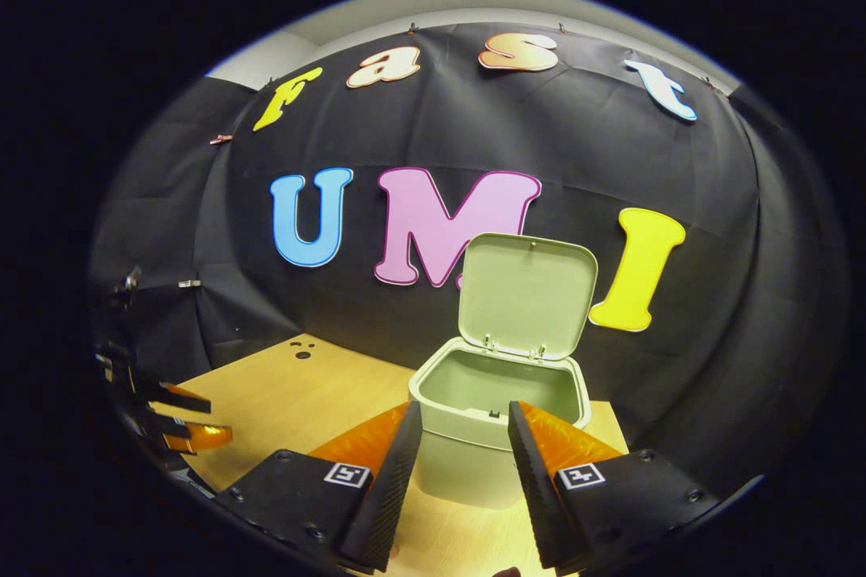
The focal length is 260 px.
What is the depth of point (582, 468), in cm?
6.3
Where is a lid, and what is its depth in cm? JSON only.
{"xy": [528, 273], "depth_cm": 34.3}
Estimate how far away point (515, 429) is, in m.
0.116
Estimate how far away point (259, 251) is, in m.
0.660
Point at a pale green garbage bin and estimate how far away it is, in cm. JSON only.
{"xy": [507, 363], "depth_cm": 39.1}
